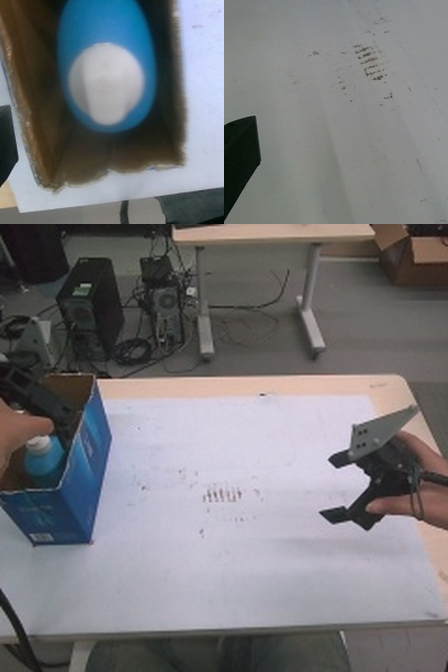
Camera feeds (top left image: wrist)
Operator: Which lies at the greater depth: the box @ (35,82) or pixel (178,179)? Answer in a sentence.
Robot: It's pixel (178,179).
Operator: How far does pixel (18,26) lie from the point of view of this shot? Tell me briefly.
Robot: Maybe 156 millimetres.
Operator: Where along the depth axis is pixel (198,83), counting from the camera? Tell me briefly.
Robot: Roughly 299 millimetres from the viewpoint.
